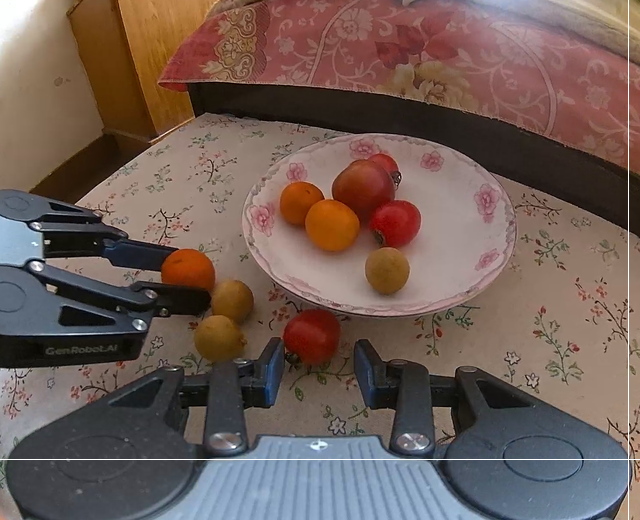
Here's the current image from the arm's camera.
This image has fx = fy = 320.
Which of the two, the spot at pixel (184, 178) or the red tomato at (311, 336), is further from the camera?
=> The spot at pixel (184, 178), I'd say.
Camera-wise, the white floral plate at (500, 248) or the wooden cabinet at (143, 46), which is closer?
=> That's the white floral plate.
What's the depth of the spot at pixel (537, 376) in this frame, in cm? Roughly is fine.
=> Its depth is about 14 centimetres.
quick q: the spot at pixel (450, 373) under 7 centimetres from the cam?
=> Nope
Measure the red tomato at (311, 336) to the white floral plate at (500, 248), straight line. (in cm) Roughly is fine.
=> 12 centimetres
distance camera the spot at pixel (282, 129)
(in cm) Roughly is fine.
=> It's roughly 36 centimetres from the lens.
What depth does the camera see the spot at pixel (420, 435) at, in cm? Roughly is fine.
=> 6 centimetres from the camera.
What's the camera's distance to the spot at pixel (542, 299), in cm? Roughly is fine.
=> It's about 17 centimetres away.
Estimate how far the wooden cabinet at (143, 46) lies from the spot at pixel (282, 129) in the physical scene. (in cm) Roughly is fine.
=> Straight line: 58 centimetres.
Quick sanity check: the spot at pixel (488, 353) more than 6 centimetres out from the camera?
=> Yep
